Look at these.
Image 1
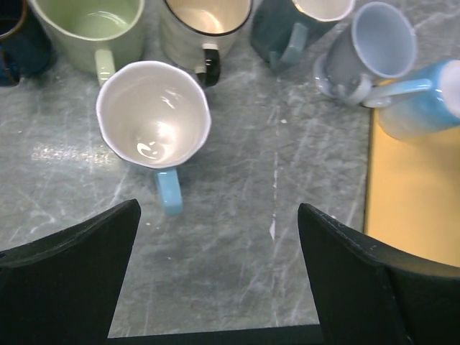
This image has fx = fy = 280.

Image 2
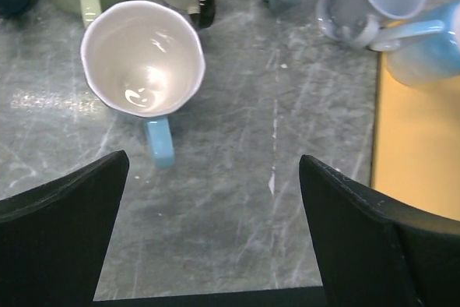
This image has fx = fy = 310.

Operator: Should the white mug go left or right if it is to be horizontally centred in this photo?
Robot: Right
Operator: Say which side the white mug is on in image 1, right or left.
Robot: Left
